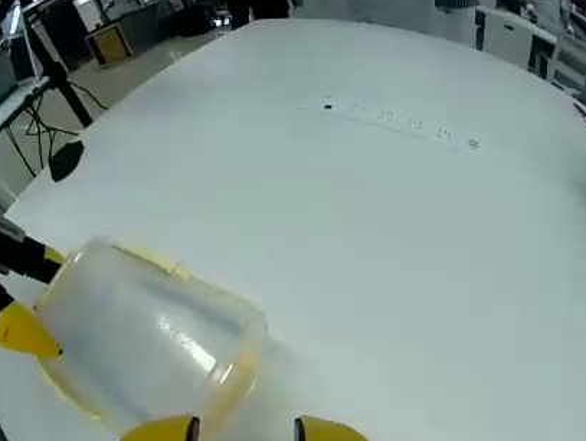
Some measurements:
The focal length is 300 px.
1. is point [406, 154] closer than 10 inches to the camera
No.
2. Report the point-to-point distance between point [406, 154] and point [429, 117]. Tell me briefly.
Roughly 4.5 inches.
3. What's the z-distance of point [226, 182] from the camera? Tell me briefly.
Around 13.5 inches.
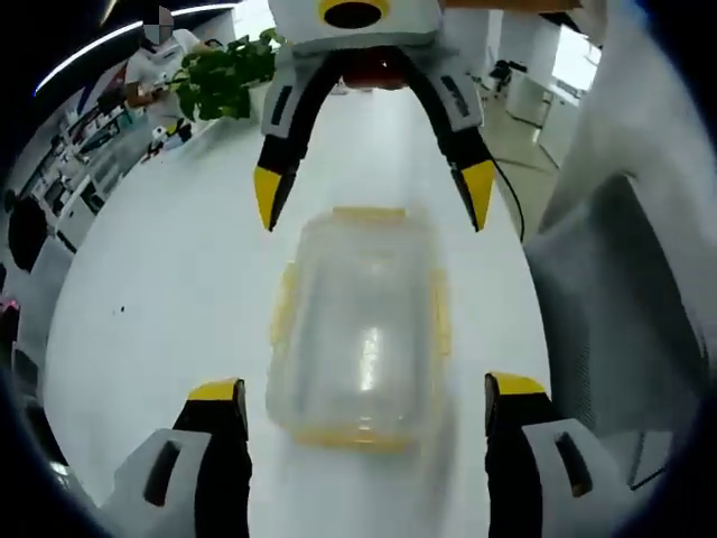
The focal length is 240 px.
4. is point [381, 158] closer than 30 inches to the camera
Yes.
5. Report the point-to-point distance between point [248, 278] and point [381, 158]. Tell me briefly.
Roughly 11.1 inches.
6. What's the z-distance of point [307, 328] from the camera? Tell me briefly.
Around 8.7 inches.
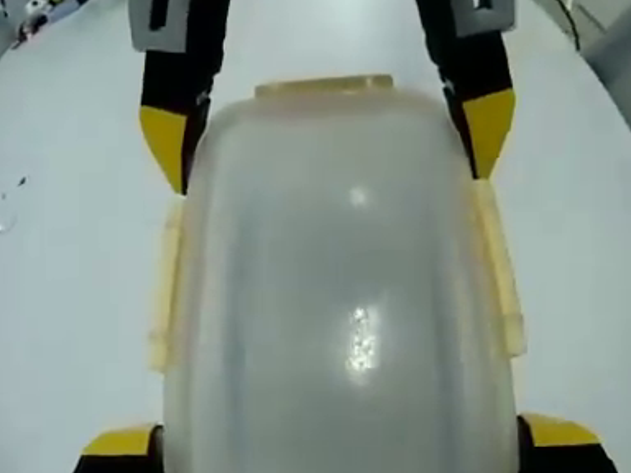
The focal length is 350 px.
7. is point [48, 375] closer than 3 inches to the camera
No.
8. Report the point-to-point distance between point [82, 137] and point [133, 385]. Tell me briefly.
Roughly 9.6 inches.
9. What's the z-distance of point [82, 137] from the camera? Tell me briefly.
Around 10.8 inches.
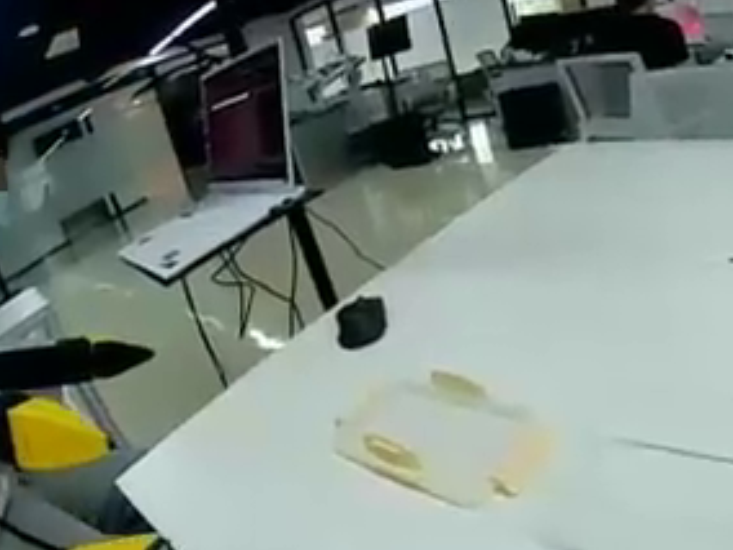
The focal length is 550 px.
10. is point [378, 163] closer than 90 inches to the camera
No.
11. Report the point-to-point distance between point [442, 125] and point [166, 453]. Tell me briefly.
Roughly 191.1 inches.
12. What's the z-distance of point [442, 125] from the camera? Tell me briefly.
Around 198.4 inches.
